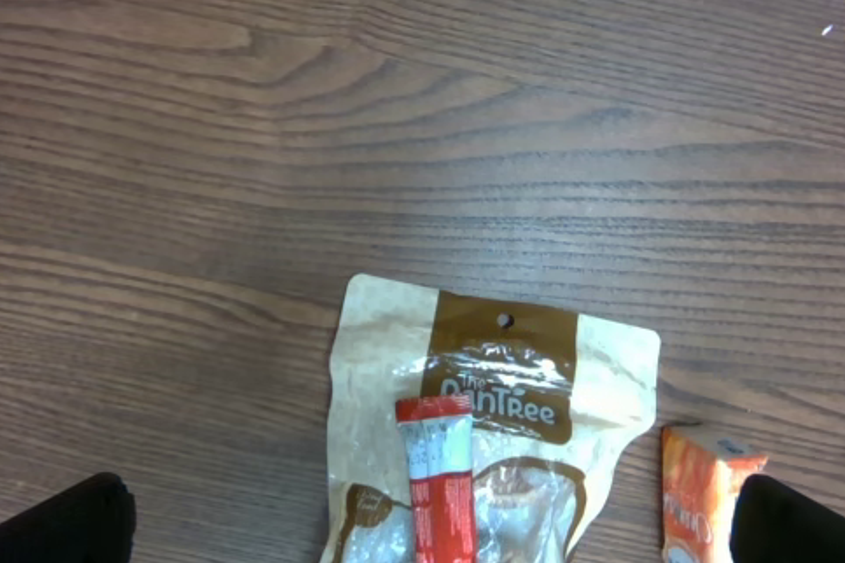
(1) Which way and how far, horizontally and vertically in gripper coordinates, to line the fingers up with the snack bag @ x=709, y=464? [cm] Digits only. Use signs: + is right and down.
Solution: (12.1, 9.4)
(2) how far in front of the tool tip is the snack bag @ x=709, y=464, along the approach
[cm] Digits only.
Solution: 11.6
